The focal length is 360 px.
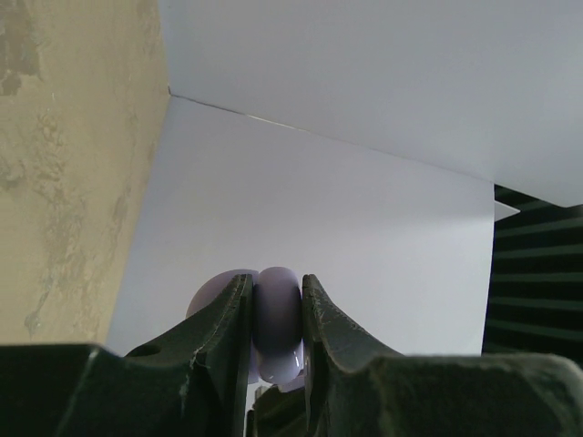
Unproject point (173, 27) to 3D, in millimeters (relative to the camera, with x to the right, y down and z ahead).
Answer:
(-212, -335, 605)

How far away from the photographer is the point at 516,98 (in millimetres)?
657

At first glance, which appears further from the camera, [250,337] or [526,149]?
[526,149]

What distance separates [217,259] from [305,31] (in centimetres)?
47.4

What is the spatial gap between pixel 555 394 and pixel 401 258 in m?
0.910

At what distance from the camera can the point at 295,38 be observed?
0.594 meters

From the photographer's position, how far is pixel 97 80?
365mm

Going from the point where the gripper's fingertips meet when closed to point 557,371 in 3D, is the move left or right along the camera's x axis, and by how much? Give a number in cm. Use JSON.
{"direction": "right", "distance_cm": 3.3}

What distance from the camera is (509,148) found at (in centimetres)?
83.1

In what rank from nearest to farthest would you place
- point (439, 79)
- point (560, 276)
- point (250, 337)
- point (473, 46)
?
point (250, 337) < point (473, 46) < point (439, 79) < point (560, 276)

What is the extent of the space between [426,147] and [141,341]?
2.567 ft

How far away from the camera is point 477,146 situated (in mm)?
838

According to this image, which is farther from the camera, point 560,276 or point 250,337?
point 560,276

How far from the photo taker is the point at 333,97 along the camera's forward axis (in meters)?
0.740

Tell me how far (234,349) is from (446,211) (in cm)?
98.0

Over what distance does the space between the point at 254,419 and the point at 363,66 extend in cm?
59.1

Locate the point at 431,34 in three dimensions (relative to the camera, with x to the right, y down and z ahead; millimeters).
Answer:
(209, -290, 543)

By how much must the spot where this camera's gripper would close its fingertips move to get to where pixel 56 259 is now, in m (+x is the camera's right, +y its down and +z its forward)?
(-0.236, 0.013, 0.209)

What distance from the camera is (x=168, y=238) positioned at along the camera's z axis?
0.746 meters

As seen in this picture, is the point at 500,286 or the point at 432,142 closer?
the point at 432,142

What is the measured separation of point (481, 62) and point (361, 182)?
39.3cm

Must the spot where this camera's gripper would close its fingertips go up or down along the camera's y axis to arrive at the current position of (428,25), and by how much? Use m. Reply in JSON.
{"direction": "up", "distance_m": 0.319}

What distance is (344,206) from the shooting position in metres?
0.886

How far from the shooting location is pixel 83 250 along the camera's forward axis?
43.6cm

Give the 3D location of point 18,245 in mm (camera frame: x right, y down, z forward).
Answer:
(-223, 19, 281)

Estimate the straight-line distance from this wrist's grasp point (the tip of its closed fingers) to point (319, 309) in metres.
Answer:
0.048

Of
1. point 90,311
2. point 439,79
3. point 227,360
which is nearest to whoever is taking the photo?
point 227,360
